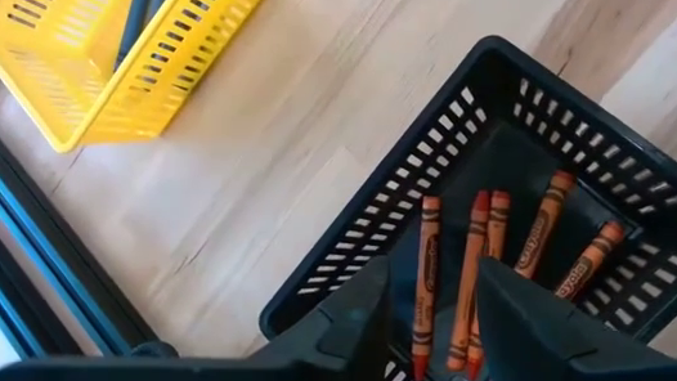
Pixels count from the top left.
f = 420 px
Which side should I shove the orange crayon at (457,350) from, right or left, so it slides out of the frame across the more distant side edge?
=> Right.
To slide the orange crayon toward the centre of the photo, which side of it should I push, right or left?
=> Right.
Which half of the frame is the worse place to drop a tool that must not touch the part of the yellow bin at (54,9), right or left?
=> Left.
